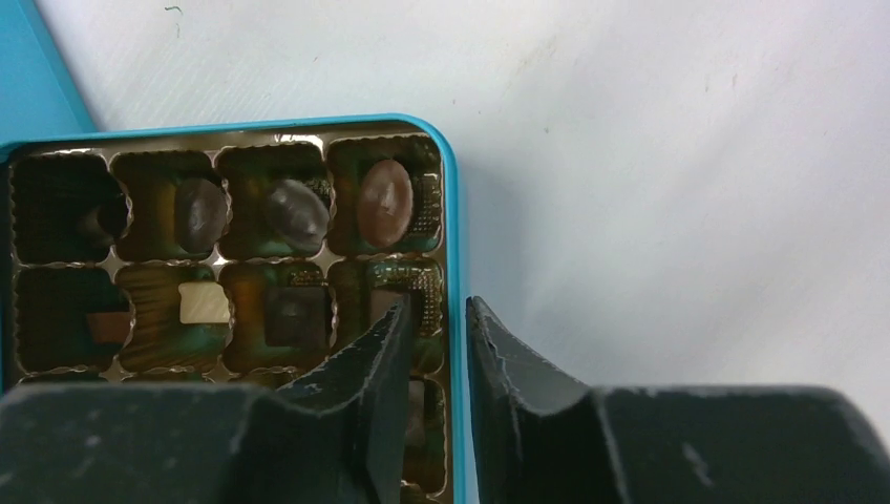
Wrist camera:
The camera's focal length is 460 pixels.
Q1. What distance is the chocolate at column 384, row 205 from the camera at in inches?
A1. I'd estimate 6.6 inches.

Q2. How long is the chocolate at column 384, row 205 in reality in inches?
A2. Around 1.3 inches long.

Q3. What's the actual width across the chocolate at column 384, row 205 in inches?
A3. Around 0.8 inches, I'd say.

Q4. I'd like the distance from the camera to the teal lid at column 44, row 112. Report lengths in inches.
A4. It's about 9.7 inches away.

